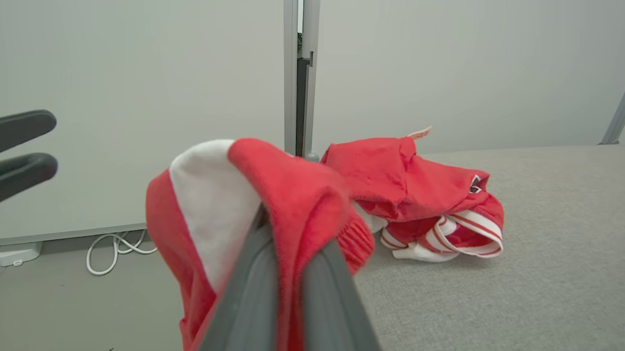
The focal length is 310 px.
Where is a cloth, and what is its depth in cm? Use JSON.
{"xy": [424, 196], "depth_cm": 25.9}
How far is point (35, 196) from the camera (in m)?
0.713
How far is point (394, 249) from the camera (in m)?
0.317
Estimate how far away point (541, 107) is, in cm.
88.5
